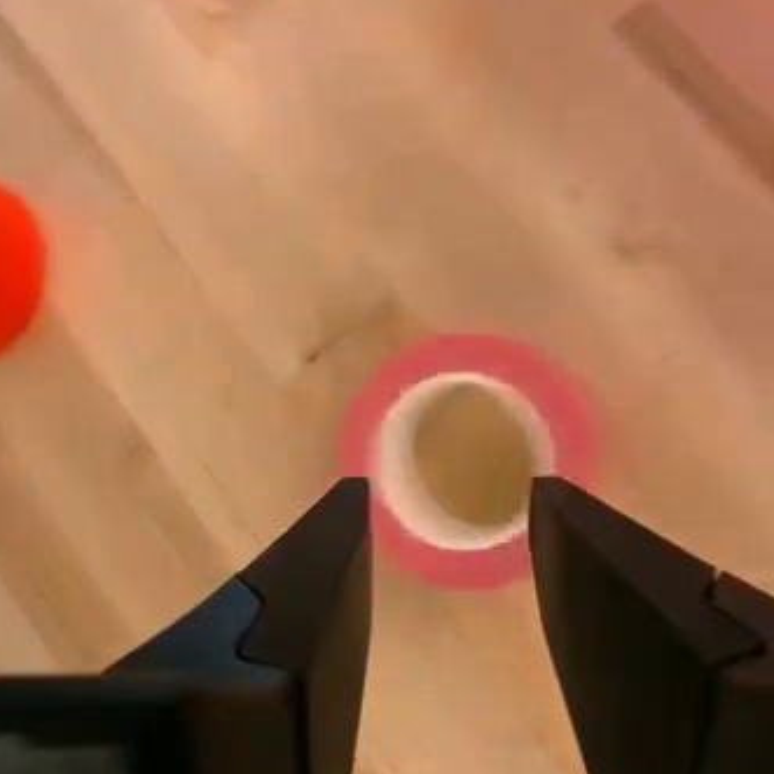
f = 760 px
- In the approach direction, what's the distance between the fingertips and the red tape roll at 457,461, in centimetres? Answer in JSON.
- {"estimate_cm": 8.6}
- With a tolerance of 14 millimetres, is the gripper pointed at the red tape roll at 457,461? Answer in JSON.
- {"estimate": false}
